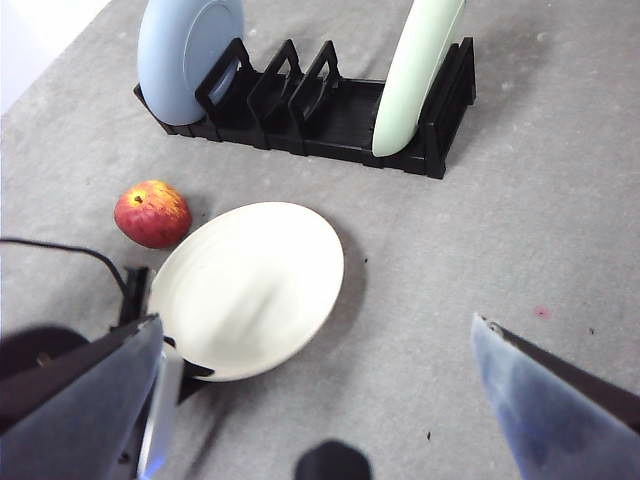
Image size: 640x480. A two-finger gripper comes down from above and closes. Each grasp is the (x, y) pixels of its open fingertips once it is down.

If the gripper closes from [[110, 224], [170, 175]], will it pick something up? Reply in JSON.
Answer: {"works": false, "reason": "slips"}

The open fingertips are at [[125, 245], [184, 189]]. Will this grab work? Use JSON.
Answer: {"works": true}

